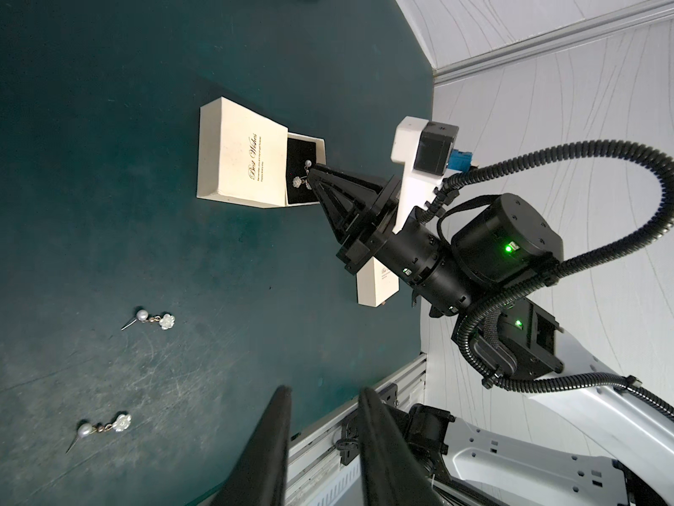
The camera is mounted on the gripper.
[INFO] depth of the point at [417, 199]: 23.7 centimeters
[INFO] the point at [306, 369] depth (from camera): 38.9 centimeters
[INFO] camera range to the point at [378, 45]: 50.1 centimeters
[INFO] lens-to-point at [491, 59] distance: 68.3 centimeters
[INFO] depth order the point at [418, 449] vs the point at [76, 470] - farther: the point at [418, 449]
[INFO] the point at [226, 316] camera distance: 28.3 centimeters
